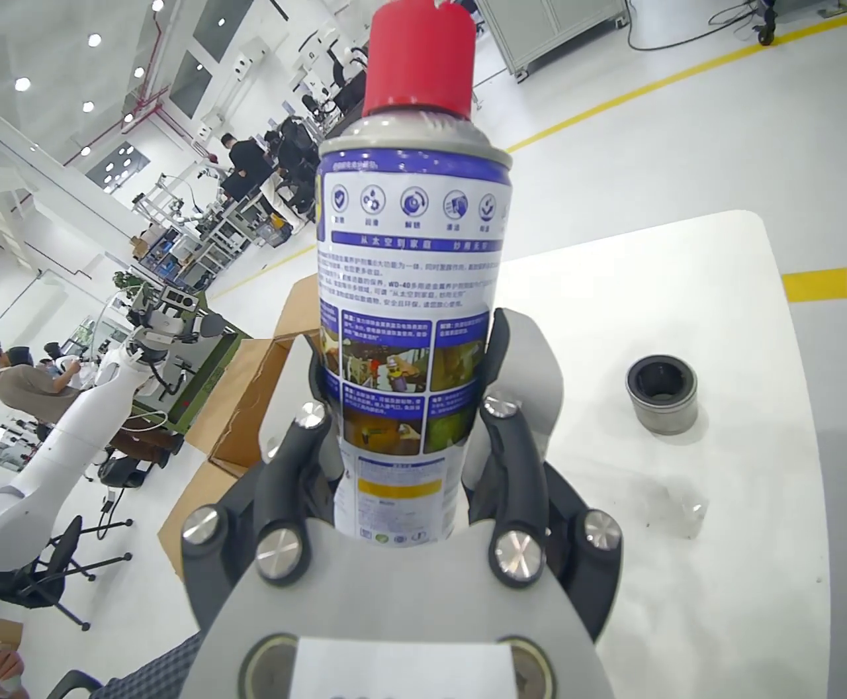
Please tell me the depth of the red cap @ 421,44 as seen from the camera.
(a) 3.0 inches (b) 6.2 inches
(a)
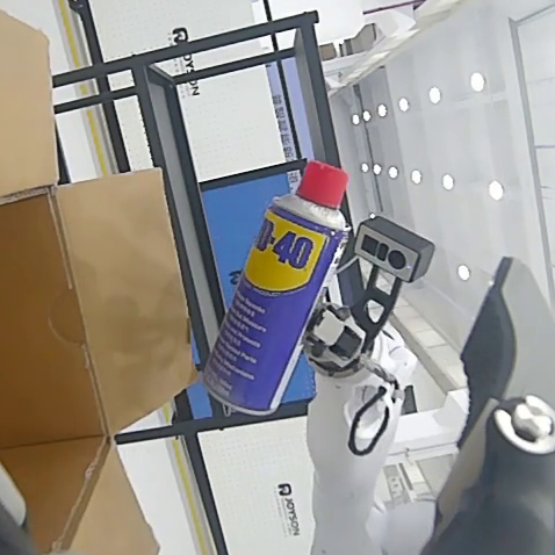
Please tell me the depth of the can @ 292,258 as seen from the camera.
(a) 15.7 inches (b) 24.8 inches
(a)
